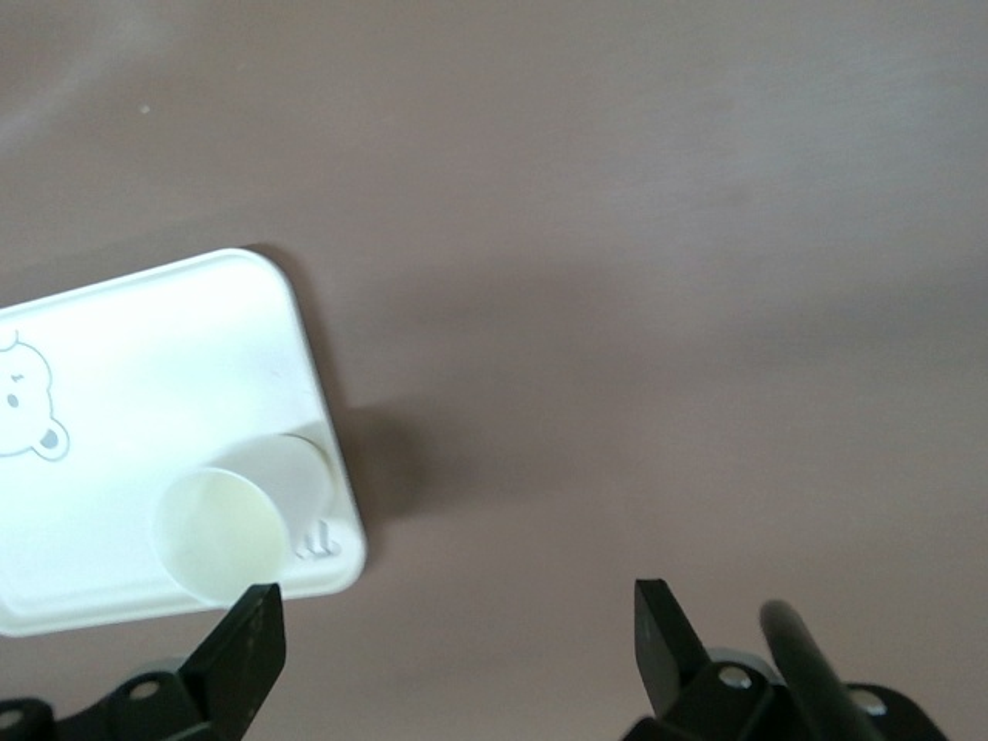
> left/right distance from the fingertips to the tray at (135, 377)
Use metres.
0.212 metres left
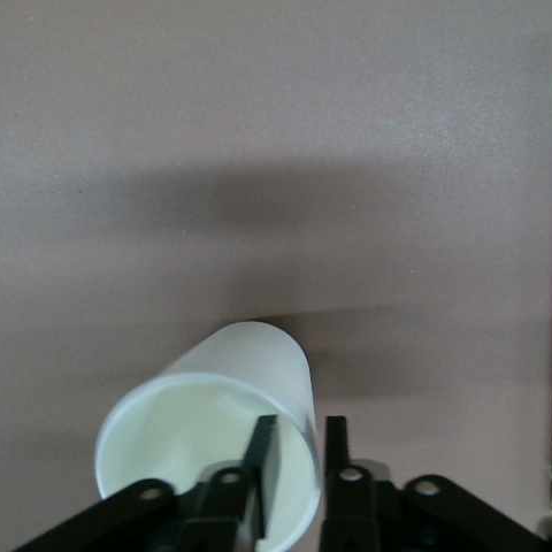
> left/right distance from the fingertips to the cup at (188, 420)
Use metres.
0.050 metres left
